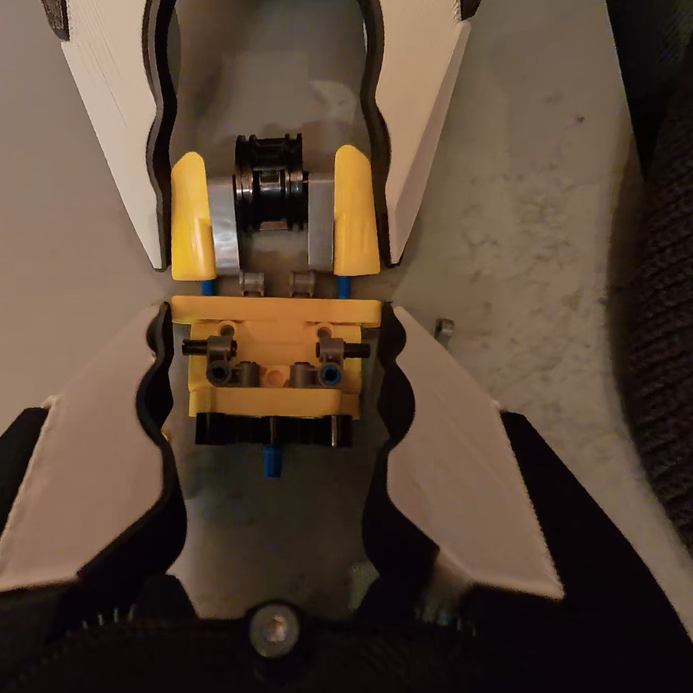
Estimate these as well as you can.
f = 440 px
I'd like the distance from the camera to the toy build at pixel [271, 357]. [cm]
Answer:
14.0 centimetres.
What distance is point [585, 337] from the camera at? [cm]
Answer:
16.8 centimetres.
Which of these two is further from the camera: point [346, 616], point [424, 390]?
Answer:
Point [346, 616].
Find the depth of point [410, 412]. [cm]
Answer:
9.5 centimetres.
